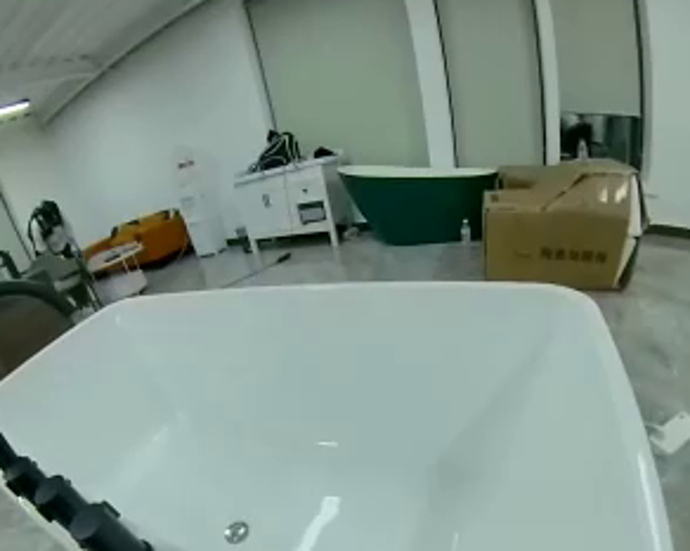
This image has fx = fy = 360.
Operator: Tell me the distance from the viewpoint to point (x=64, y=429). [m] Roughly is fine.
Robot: About 0.9 m
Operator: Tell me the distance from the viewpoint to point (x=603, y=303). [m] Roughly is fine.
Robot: About 1.6 m
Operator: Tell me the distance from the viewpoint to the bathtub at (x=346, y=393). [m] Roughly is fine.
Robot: About 0.9 m
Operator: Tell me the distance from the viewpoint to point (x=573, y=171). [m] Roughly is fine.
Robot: About 1.8 m
